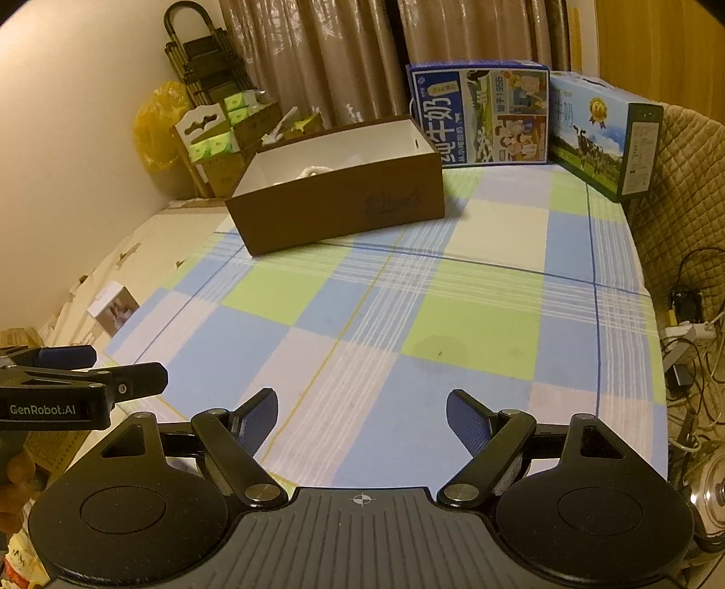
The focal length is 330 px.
Operator: i need the depth for the surface at (x=268, y=83)
Report lengths in mm. Roughly is fine. Number only.
Robot: 1721
Operator: Who's closer to the camera, the surface at (x=91, y=301) or the surface at (x=365, y=295)?
Robot: surface at (x=365, y=295)
Operator: I need to know if the surface at (x=341, y=293) is closer than 800 millimetres to the camera. True or false?
Robot: True.
